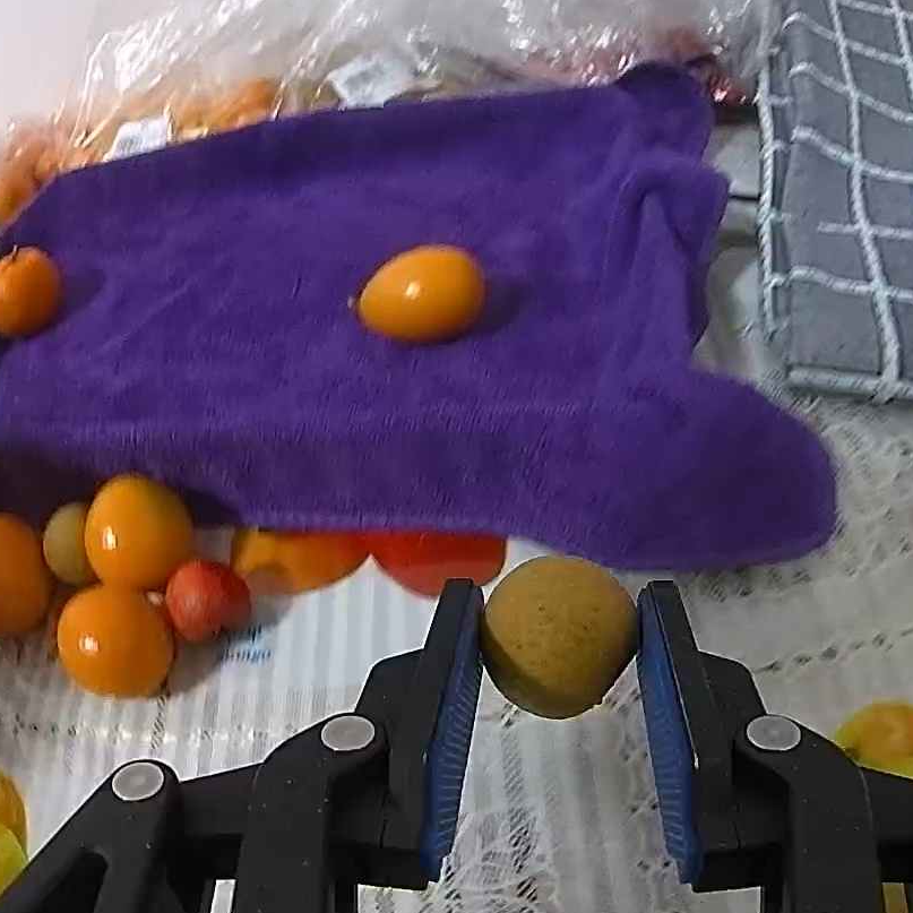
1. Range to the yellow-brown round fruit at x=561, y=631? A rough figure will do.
Approximately 4 inches.
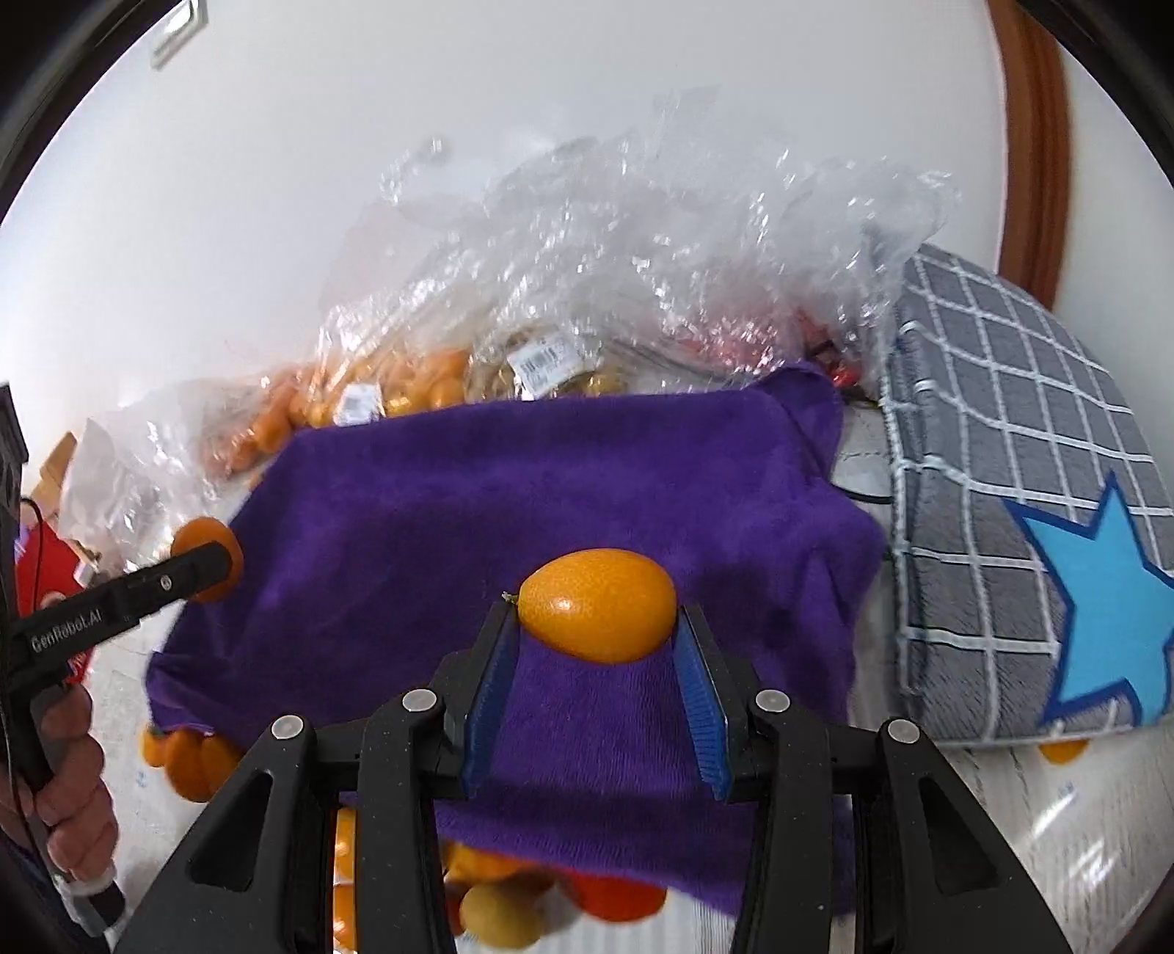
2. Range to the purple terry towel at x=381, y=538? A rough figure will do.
Approximately 9 inches.
